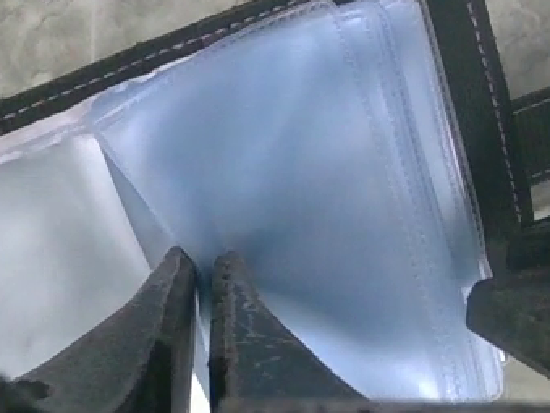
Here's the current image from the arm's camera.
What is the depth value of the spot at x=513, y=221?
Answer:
Depth: 16.0 cm.
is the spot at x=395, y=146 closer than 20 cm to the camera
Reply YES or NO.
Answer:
YES
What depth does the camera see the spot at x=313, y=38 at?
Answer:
I'd say 13.6 cm.
